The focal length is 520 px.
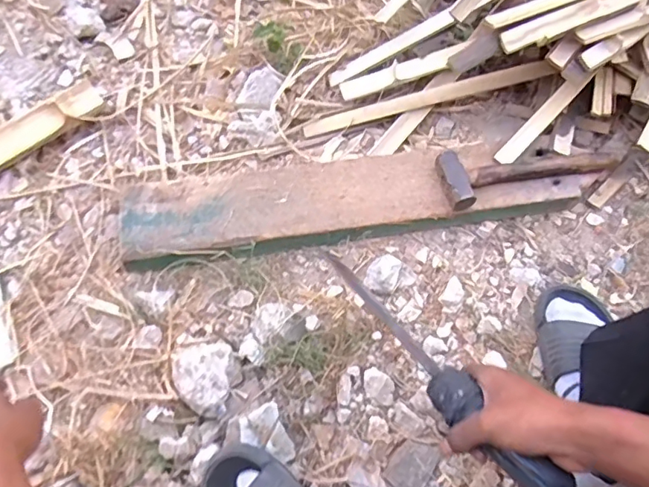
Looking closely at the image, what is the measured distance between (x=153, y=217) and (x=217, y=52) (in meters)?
0.322

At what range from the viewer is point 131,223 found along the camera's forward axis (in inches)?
28.68

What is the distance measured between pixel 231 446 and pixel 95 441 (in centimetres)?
18.0

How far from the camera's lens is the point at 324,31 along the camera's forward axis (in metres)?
0.874

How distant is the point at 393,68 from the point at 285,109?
181 millimetres

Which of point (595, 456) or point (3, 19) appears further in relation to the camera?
point (3, 19)

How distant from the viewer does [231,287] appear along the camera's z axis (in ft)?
2.398

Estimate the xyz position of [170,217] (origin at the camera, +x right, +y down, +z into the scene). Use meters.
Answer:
(-0.207, -0.035, 0.730)

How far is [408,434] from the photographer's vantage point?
0.675 metres

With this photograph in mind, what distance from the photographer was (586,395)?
0.580m

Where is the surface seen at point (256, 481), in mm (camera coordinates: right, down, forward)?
(-78, 277, 617)

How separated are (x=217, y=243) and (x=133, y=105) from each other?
302 millimetres

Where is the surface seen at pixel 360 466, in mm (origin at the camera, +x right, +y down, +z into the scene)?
(47, 286, 668)

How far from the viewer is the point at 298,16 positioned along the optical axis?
0.888m

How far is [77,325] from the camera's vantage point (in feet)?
2.424

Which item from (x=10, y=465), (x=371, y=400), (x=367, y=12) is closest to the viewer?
(x=10, y=465)

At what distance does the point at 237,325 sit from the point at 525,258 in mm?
434

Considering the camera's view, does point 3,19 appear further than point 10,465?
Yes

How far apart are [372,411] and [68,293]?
453mm

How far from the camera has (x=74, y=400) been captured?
707mm

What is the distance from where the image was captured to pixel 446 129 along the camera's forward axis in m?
0.830

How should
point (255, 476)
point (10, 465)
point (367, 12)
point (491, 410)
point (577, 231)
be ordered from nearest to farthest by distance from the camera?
point (10, 465) < point (491, 410) < point (255, 476) < point (577, 231) < point (367, 12)

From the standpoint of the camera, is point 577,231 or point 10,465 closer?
point 10,465
